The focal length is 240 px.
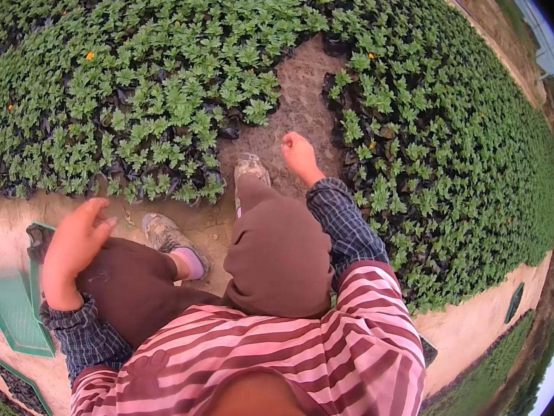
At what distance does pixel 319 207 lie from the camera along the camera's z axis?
0.467 metres

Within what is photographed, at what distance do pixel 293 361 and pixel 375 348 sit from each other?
0.293ft

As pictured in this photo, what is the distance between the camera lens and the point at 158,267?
425mm

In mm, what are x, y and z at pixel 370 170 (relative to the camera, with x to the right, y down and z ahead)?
(313, -123, 731)

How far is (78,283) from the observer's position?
23.6 cm

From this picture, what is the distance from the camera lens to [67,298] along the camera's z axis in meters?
0.196

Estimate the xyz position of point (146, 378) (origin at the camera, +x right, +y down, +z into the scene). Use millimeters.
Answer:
(-136, 188, 178)

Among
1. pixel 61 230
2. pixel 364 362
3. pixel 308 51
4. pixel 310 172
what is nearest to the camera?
pixel 364 362

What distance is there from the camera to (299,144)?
0.534 m

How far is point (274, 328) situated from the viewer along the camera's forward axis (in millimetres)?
272

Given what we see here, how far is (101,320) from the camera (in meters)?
0.255

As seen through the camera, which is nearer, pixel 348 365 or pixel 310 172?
pixel 348 365

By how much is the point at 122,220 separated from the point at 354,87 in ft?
2.915

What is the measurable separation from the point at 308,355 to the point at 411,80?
108.4 centimetres

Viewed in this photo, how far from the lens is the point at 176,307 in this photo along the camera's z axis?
391 millimetres

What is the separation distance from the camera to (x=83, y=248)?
22.8 cm

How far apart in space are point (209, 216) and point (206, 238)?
0.230 ft

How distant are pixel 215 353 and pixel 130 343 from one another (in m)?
0.207

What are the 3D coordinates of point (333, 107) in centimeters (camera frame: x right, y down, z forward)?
(19.6, -33.0, 71.7)

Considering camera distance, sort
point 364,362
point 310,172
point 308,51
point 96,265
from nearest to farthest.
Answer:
point 364,362 < point 96,265 < point 310,172 < point 308,51

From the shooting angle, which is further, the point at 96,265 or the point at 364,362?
the point at 96,265

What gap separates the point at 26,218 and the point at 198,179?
738mm

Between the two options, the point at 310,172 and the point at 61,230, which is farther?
the point at 310,172
